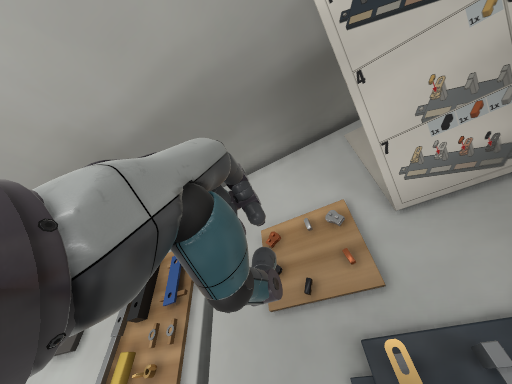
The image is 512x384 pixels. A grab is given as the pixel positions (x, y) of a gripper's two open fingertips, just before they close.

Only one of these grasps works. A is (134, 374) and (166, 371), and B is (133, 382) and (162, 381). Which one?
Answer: A

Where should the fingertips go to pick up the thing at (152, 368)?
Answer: [[131, 383], [170, 359]]

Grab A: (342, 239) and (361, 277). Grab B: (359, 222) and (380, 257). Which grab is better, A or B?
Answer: A

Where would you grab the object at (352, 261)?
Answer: [[337, 237], [364, 280]]

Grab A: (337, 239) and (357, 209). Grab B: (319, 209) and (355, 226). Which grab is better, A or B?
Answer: B

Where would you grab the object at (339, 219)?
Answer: [[328, 231], [341, 205]]

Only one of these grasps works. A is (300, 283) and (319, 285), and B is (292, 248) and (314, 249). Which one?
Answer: A

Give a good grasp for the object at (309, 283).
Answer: [[299, 285], [320, 289]]

